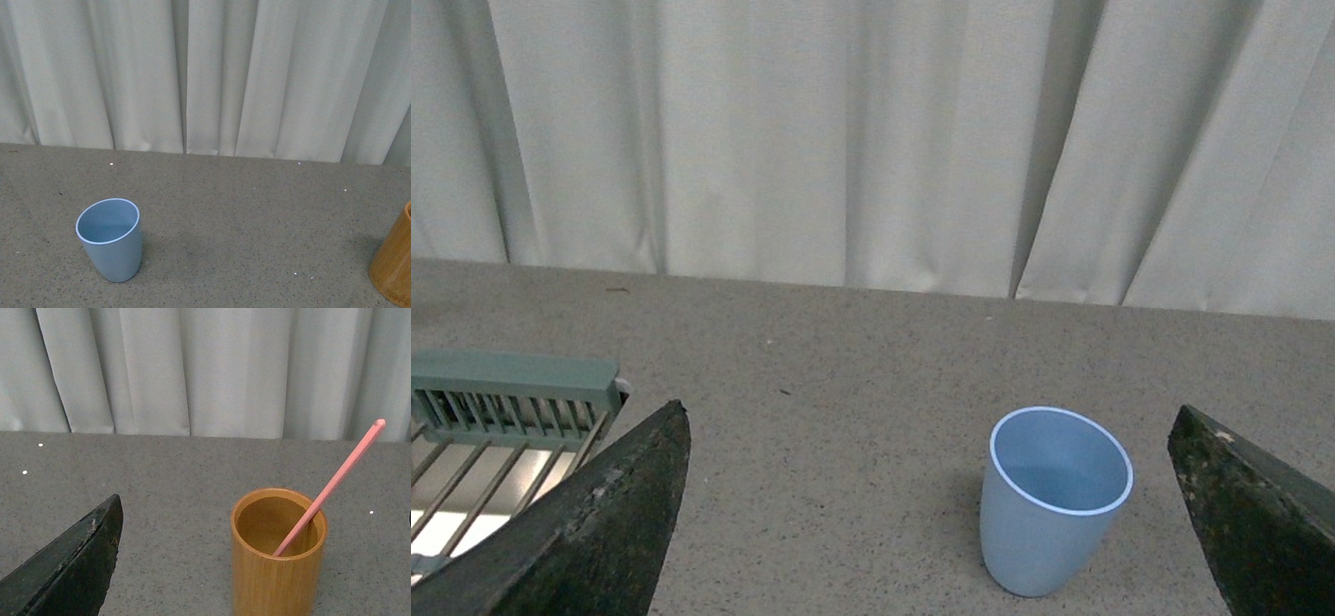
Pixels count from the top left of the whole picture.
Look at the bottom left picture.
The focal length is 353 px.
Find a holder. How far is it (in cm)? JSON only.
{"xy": [278, 560], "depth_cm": 27.0}
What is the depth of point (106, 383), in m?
0.619
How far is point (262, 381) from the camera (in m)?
0.589
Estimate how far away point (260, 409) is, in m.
0.615
